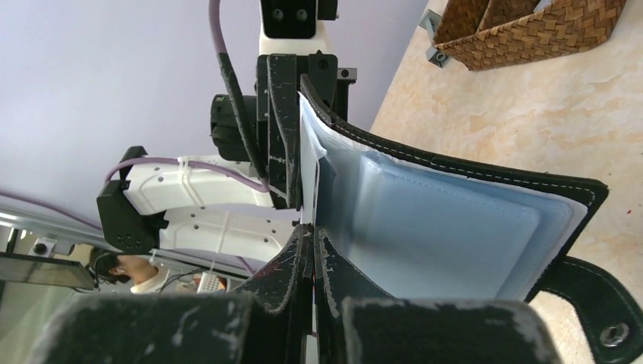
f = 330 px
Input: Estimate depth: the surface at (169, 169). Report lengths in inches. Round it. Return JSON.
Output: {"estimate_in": 16}
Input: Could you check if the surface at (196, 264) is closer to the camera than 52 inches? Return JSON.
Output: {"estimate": true}
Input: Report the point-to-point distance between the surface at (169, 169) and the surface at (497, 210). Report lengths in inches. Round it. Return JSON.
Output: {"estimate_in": 15}
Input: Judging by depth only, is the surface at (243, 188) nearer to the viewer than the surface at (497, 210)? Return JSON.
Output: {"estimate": false}
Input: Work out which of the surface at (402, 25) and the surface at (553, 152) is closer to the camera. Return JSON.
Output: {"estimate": "surface at (553, 152)"}
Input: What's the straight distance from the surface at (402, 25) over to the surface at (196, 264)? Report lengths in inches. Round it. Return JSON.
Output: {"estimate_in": 30}
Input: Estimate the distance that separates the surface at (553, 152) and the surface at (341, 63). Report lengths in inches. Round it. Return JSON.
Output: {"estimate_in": 20}
